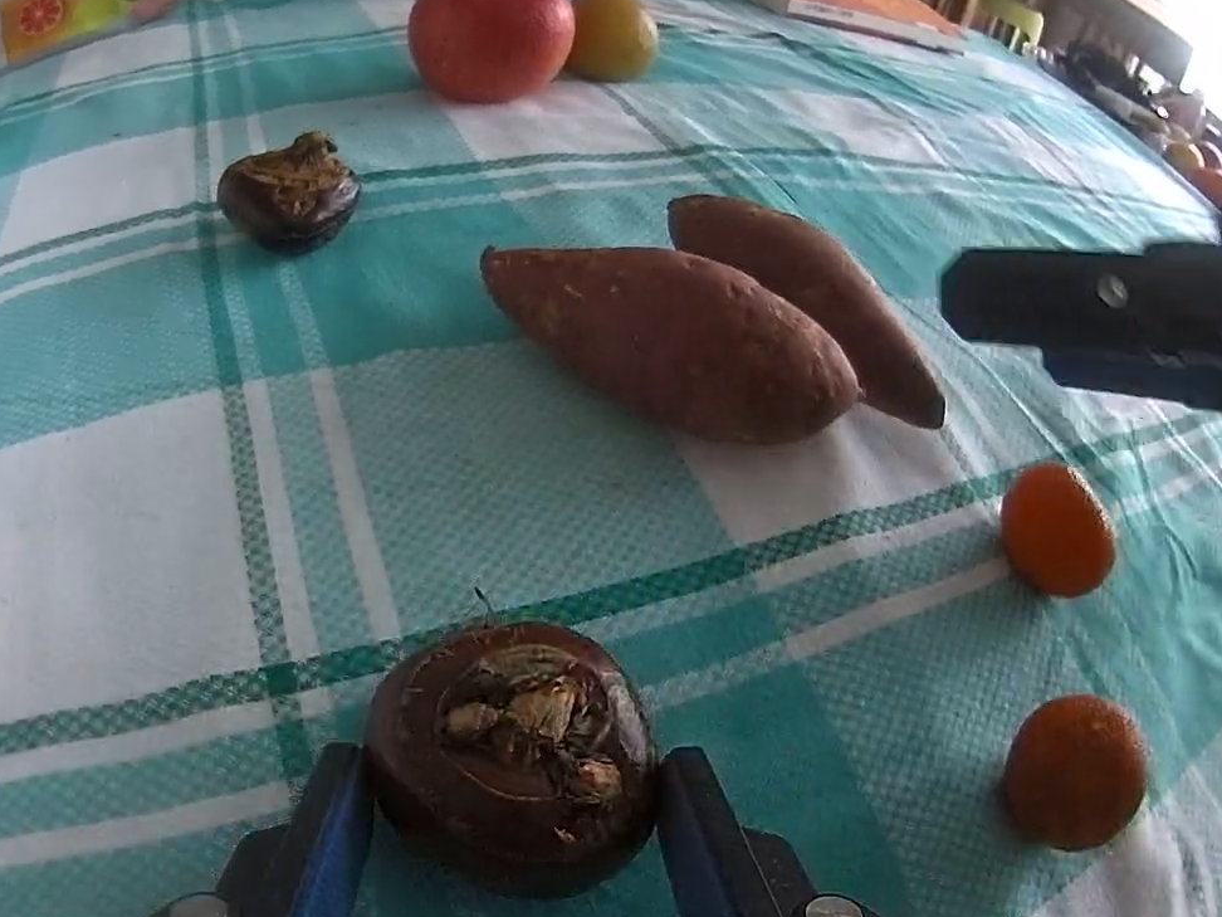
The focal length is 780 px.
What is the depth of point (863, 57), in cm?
40.6
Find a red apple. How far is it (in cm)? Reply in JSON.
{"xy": [488, 30], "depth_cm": 24.7}
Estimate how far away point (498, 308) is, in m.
0.201
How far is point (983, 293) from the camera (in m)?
0.119
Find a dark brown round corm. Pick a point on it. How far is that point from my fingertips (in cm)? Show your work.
Where the fingertips would meet: at (508, 767), depth ≈ 13.1 cm
Dark brown round corm: at (508, 741), depth ≈ 10.3 cm
Forward = object depth - fingertip depth = 10.3 - 13.1 = -2.8 cm
Right of the fingertips ≈ 0.0 cm
Down from the fingertips ≈ -1.1 cm
Distance = sqrt(forward^2 + right^2 + down^2) = sqrt((-2.8)^2 + 0.0^2 + (-1.1)^2) = 3.0 cm
